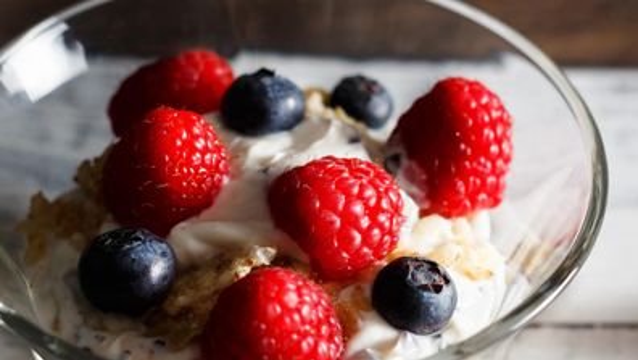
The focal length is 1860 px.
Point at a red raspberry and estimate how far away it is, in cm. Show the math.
Pixel: (273, 331)
Endpoints: (202, 343), (339, 322)
Span in pixels = sqrt((339 - 202)^2 + (343 - 322)^2) = 139 px
Actual span: about 2.1 cm
Depth = focal length * actual span / span in pixels = 1860 * 2.1 / 139 = 28.1 cm
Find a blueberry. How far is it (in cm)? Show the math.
Pixel: (126, 270)
Endpoints: (79, 278), (174, 262)
Span in pixels = sqrt((174 - 79)^2 + (278 - 262)^2) = 96 px
Actual span: about 1.5 cm
Depth = focal length * actual span / span in pixels = 1860 * 1.5 / 96 = 29.1 cm
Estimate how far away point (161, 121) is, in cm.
30.0
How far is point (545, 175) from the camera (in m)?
0.339
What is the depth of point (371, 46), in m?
0.381
